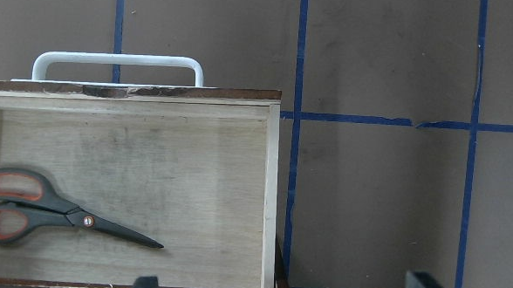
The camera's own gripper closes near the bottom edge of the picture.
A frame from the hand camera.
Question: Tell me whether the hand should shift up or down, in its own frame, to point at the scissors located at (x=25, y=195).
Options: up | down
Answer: down

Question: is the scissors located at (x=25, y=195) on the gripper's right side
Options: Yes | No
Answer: No

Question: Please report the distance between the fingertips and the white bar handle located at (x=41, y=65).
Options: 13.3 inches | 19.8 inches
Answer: 13.3 inches

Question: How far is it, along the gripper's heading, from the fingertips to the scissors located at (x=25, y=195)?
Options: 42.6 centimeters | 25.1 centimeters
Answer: 25.1 centimeters

